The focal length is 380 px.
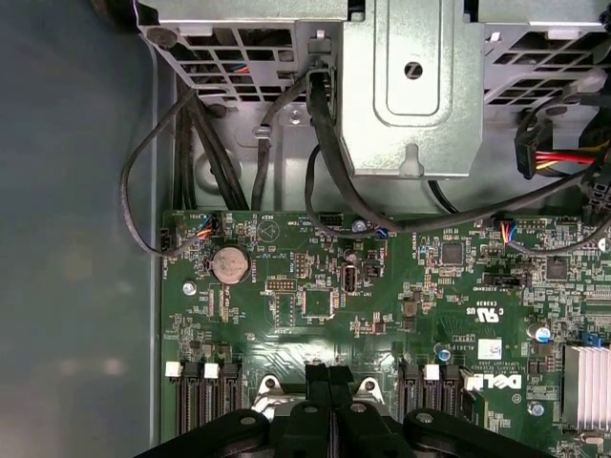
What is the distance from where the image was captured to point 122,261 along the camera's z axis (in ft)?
0.575

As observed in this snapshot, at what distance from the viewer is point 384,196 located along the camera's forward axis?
22.2cm

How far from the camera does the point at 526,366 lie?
209 mm

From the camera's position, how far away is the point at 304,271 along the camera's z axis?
211mm

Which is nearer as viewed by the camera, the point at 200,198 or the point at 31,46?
the point at 31,46

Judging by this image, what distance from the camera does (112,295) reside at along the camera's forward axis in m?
0.166

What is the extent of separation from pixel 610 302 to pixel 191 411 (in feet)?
0.790

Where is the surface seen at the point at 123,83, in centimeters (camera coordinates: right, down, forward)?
(-8.4, -6.9, 17.2)

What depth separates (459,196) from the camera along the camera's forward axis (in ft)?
0.727

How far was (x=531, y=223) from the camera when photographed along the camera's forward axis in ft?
0.681

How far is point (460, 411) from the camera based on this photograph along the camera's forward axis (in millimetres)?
201

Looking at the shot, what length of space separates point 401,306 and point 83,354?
154 mm

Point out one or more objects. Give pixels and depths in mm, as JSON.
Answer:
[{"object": "coin battery", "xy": [229, 264], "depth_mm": 206}, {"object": "finned heatsink", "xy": [584, 386], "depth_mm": 200}]

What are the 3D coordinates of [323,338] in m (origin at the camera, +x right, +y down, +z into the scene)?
(0.010, 0.059, 0.211)

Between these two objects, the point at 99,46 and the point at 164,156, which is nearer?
the point at 99,46

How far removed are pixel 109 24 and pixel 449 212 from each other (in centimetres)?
19.3

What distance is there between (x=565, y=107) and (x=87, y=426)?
0.286m

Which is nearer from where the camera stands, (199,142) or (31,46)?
(31,46)
